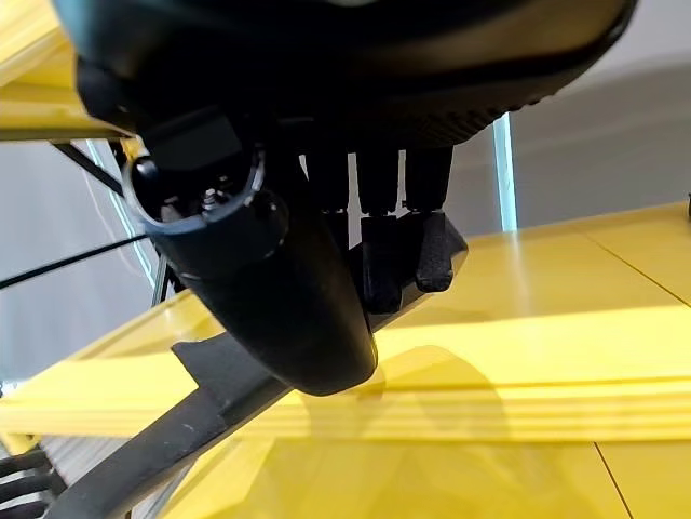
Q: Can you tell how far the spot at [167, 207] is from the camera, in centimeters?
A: Around 5.8 cm.
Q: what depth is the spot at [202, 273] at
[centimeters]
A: Depth: 6.1 cm.
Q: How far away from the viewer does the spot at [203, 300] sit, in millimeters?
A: Around 67 mm.
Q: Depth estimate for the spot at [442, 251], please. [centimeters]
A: It's roughly 10.9 cm from the lens.
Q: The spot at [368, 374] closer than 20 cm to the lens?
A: yep
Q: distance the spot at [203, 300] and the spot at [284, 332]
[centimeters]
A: I'd say 1.8 cm.
